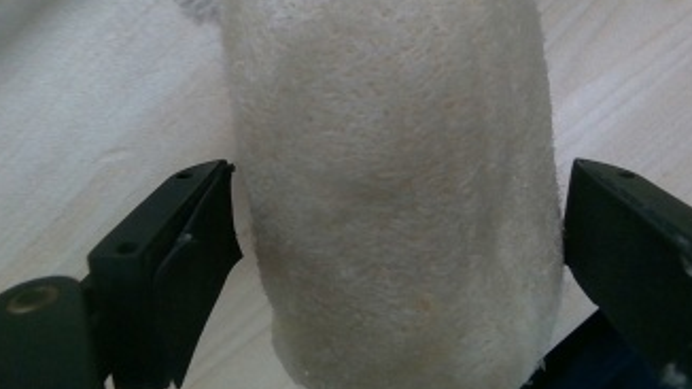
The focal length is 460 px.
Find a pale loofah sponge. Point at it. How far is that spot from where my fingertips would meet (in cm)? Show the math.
Where the fingertips would meet: at (394, 188), depth ≈ 11.4 cm
Pale loofah sponge: at (383, 41), depth ≈ 6.2 cm
Ahead = object depth − fingertip depth = 6.2 − 11.4 = -5.2 cm
Right of the fingertips ≈ -0.6 cm
Down from the fingertips ≈ -2.3 cm
Total distance = √(ahead² + right² + down²) = √((-5.2)² + (-0.6)² + (-2.3)²) = 5.7 cm
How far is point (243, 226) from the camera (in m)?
0.118
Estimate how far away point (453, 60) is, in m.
0.063
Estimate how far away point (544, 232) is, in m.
0.076
